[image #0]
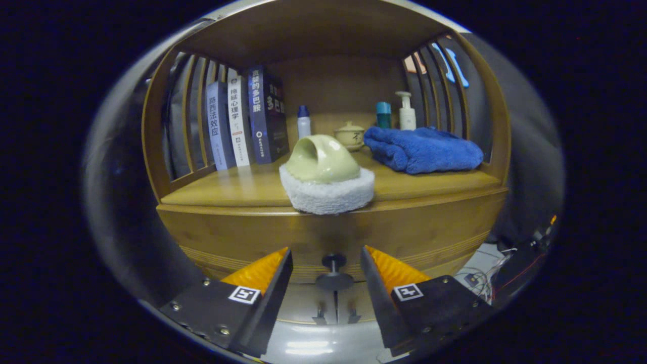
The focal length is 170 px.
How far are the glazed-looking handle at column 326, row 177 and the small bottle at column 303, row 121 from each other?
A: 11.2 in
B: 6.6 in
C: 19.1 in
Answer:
A
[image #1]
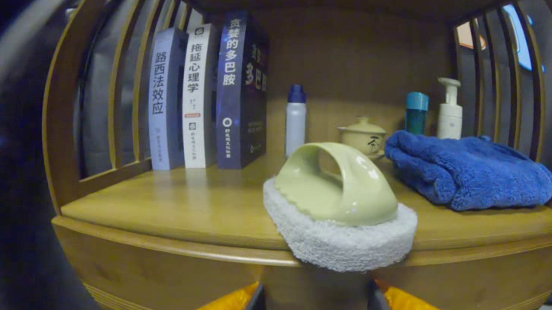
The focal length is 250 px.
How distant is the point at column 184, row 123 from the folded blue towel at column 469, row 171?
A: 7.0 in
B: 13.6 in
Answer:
B
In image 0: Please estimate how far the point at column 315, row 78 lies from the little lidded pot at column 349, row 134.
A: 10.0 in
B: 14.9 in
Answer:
A
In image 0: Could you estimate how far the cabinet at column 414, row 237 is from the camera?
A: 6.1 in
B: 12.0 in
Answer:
A
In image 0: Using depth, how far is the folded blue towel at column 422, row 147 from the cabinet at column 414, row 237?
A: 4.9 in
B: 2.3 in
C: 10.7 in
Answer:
A
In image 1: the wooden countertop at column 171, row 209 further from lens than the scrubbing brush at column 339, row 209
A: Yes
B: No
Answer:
A
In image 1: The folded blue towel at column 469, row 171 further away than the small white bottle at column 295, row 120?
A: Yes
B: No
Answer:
B
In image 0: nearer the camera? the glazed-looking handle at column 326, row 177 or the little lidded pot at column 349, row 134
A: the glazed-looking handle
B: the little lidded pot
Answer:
A
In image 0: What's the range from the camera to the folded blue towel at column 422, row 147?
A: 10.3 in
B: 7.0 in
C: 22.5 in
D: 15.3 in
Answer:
B
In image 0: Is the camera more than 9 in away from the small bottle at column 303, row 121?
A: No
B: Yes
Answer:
B
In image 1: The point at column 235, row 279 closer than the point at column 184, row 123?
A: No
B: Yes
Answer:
B
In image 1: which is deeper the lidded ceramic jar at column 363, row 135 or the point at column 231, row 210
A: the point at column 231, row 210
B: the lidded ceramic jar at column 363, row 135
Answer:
B
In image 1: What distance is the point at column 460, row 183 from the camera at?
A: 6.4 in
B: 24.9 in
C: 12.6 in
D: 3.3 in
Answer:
A
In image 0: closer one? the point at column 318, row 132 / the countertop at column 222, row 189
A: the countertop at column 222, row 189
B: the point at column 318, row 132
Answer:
A
